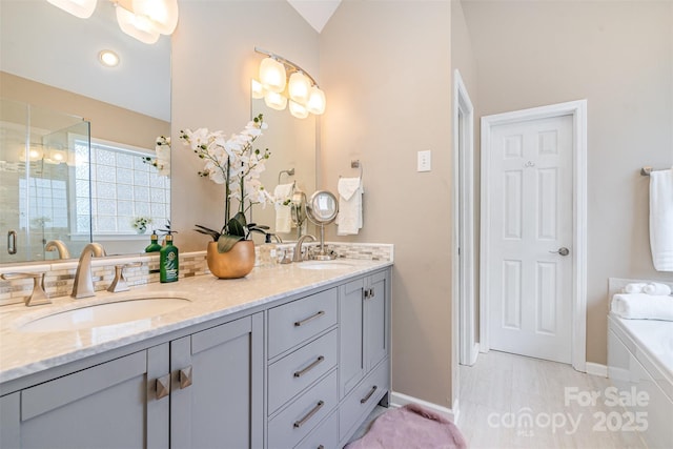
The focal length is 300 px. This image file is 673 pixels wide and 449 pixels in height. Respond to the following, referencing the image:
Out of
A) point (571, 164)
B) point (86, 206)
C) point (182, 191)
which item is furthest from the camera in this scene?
point (571, 164)

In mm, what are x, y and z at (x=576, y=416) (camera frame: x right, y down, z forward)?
(1360, 1090, 1698)

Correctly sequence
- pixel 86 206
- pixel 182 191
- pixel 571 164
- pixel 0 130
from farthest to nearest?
pixel 571 164
pixel 182 191
pixel 86 206
pixel 0 130

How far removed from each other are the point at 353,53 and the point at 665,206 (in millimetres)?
2226

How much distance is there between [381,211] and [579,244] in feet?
5.12

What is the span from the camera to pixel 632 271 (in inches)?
81.4

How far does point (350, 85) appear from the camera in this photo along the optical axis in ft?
6.55

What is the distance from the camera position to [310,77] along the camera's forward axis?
2.06 m

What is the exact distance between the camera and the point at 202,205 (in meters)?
1.38

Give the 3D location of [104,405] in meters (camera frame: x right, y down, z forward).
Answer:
(-0.46, 0.36, 0.60)

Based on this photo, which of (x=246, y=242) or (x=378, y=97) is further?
(x=378, y=97)

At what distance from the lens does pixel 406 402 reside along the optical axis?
174 cm

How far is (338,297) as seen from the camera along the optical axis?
4.30ft

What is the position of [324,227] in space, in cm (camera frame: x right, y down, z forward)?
(-8, 2, 209)

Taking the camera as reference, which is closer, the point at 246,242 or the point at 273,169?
the point at 246,242

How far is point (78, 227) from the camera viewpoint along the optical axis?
3.31ft

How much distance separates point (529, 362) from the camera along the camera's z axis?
237 centimetres

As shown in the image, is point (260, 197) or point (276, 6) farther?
point (276, 6)

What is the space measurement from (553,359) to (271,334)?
97.7 inches

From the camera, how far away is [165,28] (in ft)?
3.89

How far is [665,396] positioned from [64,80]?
8.57 ft

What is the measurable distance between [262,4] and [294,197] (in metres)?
1.12

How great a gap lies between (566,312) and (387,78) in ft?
7.25
